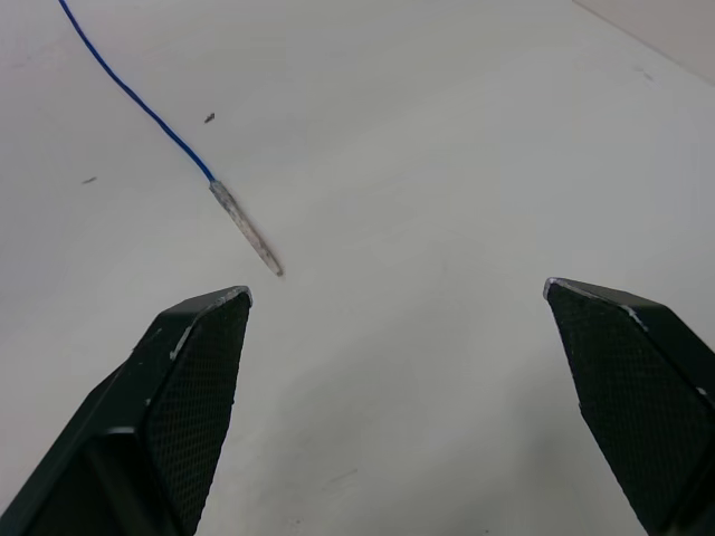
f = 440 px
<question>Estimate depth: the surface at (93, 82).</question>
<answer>0.226 m</answer>
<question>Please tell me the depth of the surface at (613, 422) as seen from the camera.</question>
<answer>0.077 m</answer>
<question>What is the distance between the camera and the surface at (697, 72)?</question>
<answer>0.231 m</answer>
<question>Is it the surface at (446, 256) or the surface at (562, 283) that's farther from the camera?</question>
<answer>the surface at (446, 256)</answer>
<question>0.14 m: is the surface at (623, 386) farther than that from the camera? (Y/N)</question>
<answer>N</answer>
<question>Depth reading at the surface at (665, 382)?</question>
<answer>0.063 m</answer>
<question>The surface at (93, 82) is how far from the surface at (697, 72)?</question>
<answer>0.320 m</answer>
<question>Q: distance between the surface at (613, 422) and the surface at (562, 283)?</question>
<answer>0.030 m</answer>
